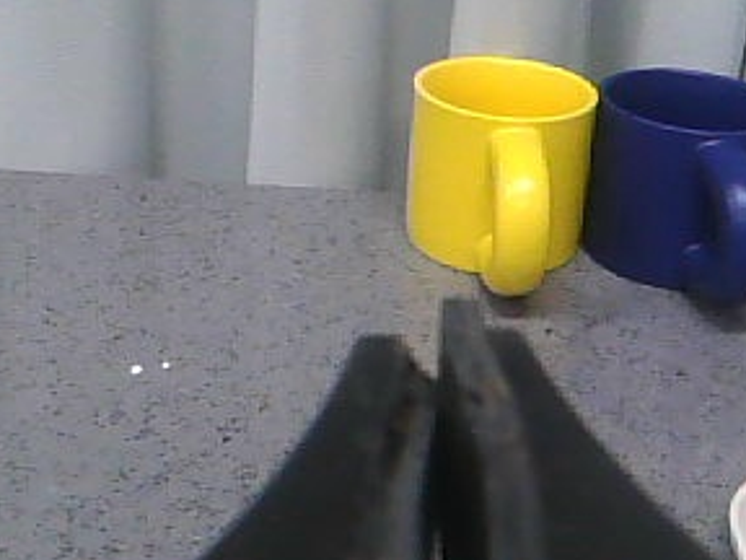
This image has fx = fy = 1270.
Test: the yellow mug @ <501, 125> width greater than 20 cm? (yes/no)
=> No
